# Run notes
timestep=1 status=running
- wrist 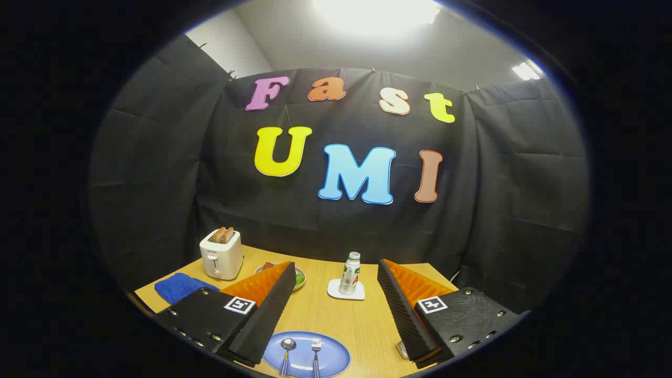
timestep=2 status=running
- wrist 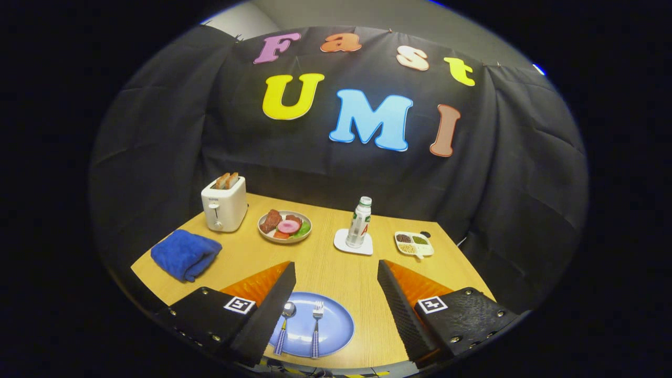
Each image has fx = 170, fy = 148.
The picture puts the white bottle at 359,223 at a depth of 53.3 centimetres.
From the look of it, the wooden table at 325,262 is 48.7 centimetres from the camera.
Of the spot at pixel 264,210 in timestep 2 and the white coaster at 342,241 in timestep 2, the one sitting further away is the spot at pixel 264,210 in timestep 2.
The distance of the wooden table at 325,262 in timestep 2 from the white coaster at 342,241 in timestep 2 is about 13.1 centimetres.
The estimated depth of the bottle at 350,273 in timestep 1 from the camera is 51.5 centimetres.
